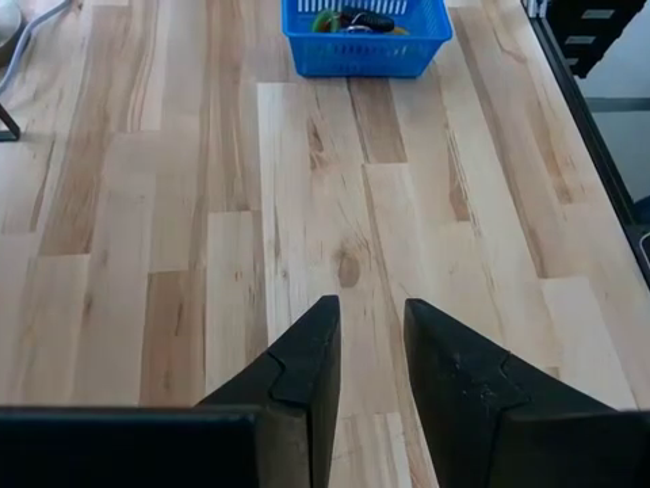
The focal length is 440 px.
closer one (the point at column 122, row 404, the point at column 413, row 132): The point at column 122, row 404
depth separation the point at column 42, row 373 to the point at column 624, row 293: 2.3 inches
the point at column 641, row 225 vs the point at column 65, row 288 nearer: The point at column 65, row 288
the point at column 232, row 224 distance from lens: 14.1 inches
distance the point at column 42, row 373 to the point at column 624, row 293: 17.6 inches
